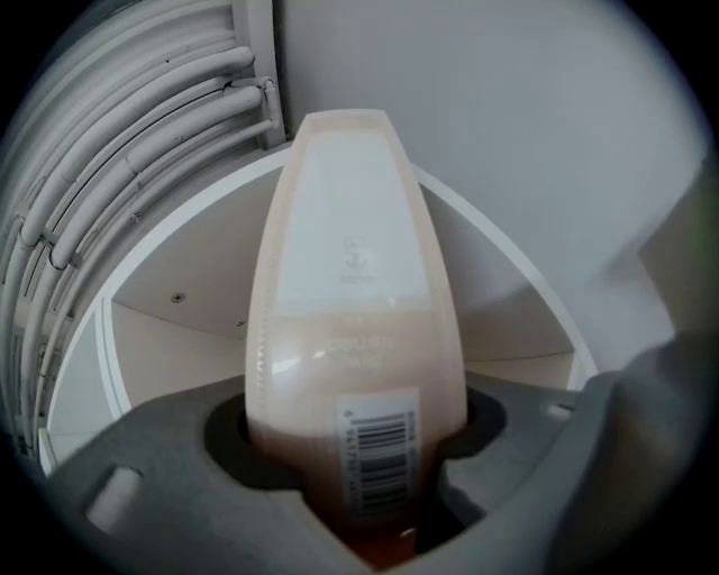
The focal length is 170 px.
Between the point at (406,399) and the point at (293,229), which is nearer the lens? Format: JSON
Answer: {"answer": "point at (406,399)"}
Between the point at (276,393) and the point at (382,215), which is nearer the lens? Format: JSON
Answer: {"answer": "point at (276,393)"}
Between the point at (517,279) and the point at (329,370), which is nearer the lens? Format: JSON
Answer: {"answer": "point at (329,370)"}
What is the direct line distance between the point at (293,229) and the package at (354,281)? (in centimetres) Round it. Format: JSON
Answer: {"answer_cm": 4}
